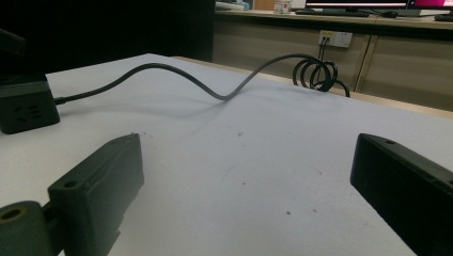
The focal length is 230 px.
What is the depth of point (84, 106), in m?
0.343
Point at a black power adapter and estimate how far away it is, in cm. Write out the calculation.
Pixel: (29, 112)
Endpoints: (25, 75), (30, 129)
Size in the image = sqrt((30 - 25)**2 + (129 - 75)**2) = 54 px
Real size ~ 6.4 cm
Depth = focal length * real size / size in the image = 230 * 6.4 / 54 = 27.3 cm
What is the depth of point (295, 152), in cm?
24.9
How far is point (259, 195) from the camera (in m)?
0.192
